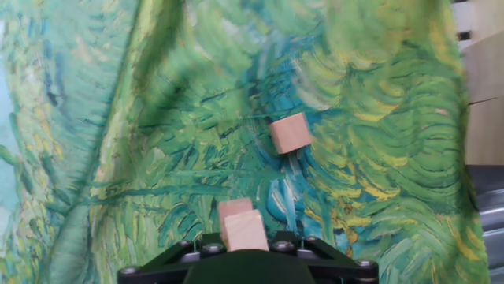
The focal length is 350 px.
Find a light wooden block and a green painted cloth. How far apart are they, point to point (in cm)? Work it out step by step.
Light wooden block: at (231, 207), depth ≈ 32.4 cm
Green painted cloth: at (153, 82), depth ≈ 33.4 cm
Difference in the image plane ≈ 13.8 cm
Depth difference = 33.4 − 32.4 = 1.0 cm
Total distance = √(difference in the image plane² + depth difference²) = √(13.8² + 1.0²) = 13.8 cm
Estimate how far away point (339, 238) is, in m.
0.35
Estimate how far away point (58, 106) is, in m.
0.34
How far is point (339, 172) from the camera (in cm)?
35.6
